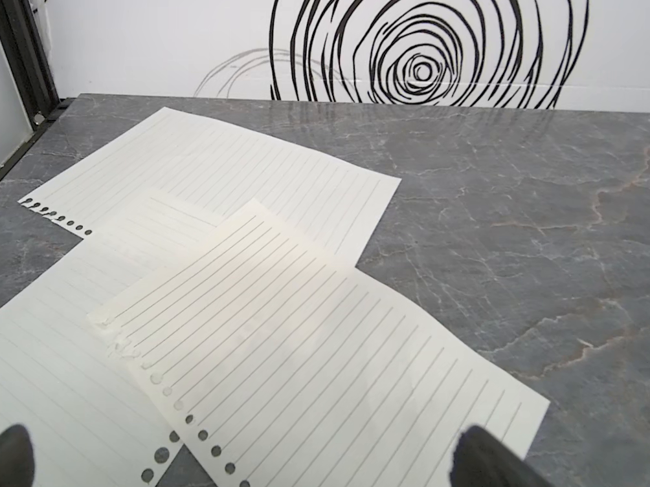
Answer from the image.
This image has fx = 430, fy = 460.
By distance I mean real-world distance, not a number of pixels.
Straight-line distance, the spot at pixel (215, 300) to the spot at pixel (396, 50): 33.7 cm.
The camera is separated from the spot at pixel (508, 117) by 45.1 cm.
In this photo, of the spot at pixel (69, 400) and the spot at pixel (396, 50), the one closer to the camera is the spot at pixel (69, 400).
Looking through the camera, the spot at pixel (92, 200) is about 31.1 cm away.
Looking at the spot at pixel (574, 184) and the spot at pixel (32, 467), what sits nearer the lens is the spot at pixel (32, 467).
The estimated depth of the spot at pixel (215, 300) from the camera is 26.2 cm.
